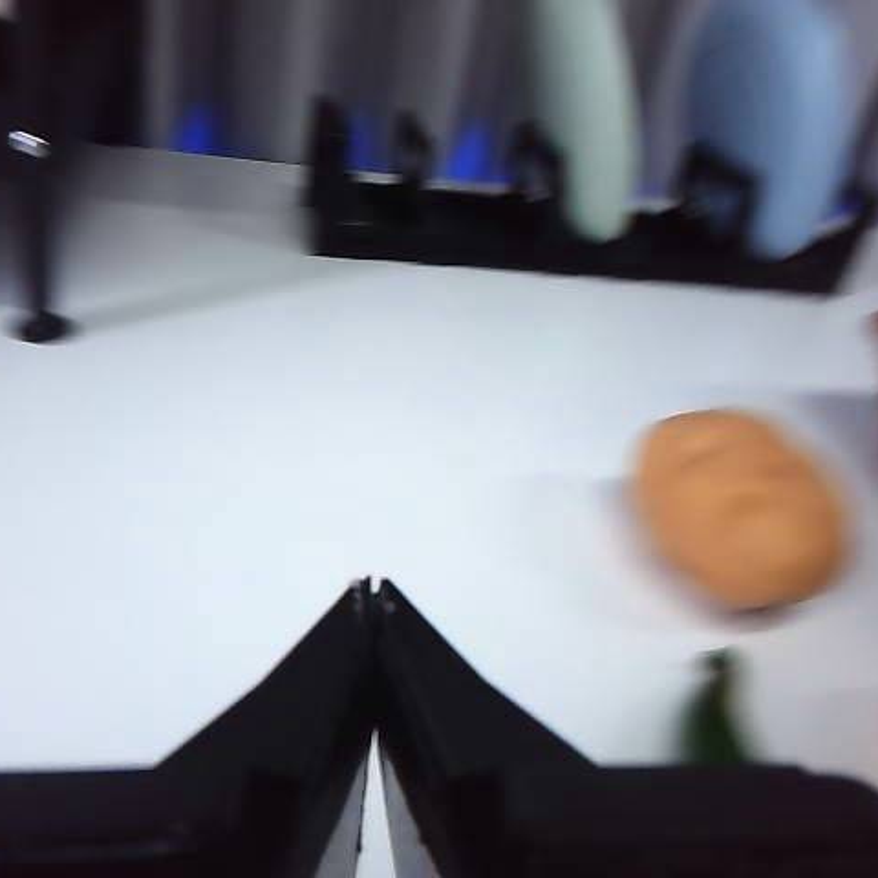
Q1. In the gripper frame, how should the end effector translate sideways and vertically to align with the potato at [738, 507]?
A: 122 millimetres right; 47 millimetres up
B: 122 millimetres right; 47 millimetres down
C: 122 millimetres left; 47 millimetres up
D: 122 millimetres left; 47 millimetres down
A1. B

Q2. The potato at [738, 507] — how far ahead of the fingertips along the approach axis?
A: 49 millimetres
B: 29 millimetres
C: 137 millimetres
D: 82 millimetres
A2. C

